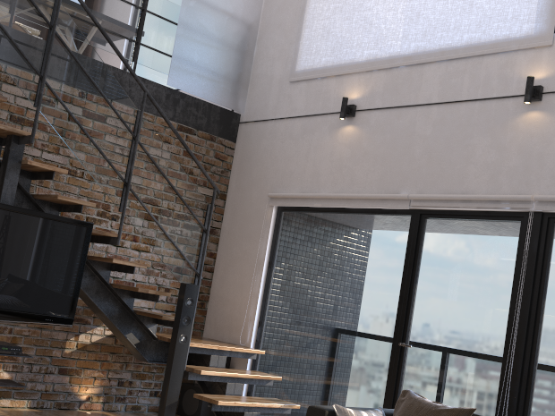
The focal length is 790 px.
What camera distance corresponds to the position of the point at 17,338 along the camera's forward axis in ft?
20.8

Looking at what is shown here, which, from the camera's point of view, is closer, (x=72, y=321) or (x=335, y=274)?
(x=72, y=321)

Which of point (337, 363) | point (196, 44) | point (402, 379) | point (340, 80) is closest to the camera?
point (402, 379)

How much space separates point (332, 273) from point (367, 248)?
41 centimetres

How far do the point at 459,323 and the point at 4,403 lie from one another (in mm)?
3600

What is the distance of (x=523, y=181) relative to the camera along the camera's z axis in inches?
214

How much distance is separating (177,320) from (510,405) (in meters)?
2.52

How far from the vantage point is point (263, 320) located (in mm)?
7118

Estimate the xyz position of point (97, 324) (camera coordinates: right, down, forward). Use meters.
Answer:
(-1.55, 1.00, 6.82)

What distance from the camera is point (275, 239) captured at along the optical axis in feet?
23.7

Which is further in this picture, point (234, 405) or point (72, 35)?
point (234, 405)

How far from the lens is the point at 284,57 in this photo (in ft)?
24.8

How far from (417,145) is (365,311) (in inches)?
54.1

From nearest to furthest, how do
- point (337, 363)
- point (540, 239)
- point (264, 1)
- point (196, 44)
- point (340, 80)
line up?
point (540, 239)
point (337, 363)
point (340, 80)
point (196, 44)
point (264, 1)

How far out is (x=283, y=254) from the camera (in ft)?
23.4

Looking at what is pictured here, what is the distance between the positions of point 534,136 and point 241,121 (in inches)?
127

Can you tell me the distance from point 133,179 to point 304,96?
2029 mm

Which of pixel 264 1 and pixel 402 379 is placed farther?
pixel 264 1

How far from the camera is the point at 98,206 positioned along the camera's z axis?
681cm

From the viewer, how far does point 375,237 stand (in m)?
6.38

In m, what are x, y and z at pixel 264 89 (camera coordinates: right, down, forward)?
(-0.12, -1.15, 7.69)

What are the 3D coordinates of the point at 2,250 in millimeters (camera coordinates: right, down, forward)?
(-1823, 285, 5264)

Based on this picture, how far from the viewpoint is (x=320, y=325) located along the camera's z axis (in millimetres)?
6613
